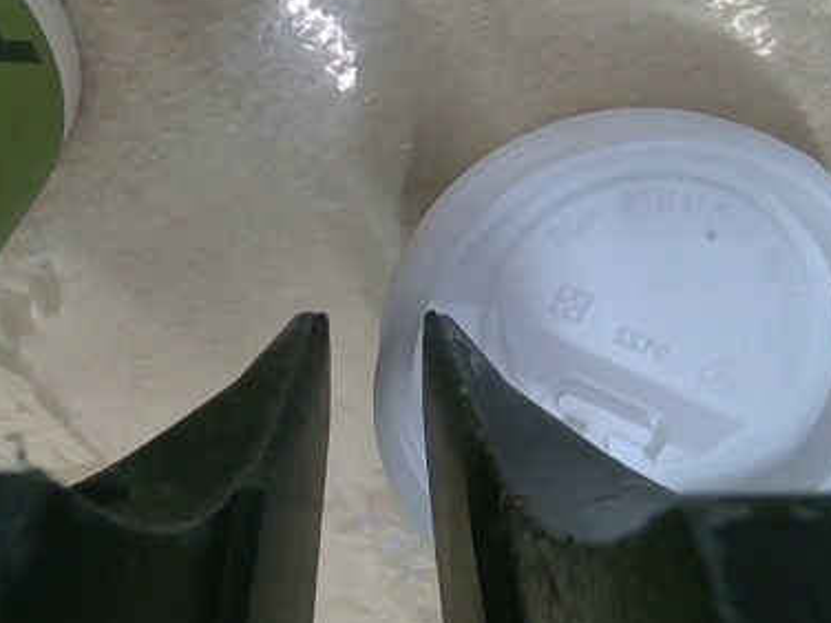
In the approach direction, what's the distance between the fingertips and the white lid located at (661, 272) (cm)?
I'd say 1.8 cm.
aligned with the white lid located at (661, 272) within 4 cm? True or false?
False
